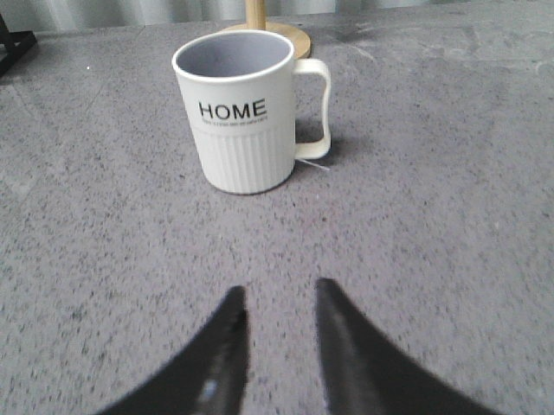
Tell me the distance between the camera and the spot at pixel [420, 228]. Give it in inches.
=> Approximately 11.6 inches
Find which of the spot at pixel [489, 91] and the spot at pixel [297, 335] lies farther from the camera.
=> The spot at pixel [489, 91]
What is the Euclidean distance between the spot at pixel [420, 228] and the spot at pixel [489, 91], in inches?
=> Approximately 8.5 inches
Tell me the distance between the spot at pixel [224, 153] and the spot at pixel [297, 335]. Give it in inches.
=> Approximately 5.3 inches
